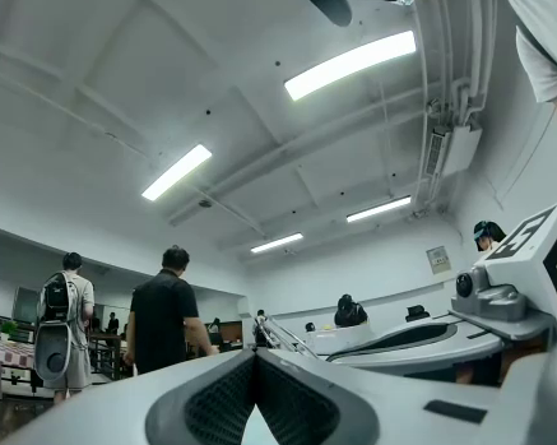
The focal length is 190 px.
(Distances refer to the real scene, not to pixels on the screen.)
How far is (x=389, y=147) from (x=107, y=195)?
4.719m

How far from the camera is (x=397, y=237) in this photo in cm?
427.7

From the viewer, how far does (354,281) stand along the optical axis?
4.299 meters

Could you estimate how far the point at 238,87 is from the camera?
2.105 metres

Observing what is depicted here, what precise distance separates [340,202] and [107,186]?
447.8 cm

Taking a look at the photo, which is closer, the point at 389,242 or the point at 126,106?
the point at 126,106

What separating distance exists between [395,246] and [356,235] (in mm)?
968

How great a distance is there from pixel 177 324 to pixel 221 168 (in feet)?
8.582

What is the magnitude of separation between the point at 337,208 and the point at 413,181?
5.336 feet

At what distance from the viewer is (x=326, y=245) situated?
16.047 ft

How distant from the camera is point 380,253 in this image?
430.5 centimetres

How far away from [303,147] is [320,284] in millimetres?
3205

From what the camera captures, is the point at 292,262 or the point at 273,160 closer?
the point at 273,160

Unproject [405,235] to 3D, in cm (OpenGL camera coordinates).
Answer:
(299.5, -20.9, -421.2)

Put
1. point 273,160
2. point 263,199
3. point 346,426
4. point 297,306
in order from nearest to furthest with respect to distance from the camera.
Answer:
point 346,426 < point 273,160 < point 263,199 < point 297,306

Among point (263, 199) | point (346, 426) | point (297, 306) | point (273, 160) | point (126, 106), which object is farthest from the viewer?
point (297, 306)

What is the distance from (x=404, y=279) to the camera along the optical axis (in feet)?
12.737

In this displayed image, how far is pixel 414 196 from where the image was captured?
3435 millimetres

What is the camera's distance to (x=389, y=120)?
2.406 metres

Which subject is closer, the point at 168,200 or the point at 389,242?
the point at 168,200

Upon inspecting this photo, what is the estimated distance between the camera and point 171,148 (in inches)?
102.92

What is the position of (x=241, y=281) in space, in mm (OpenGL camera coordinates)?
(-1057, -1694, -5304)

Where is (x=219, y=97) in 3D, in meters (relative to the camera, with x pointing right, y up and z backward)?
(-0.676, 1.589, -2.191)
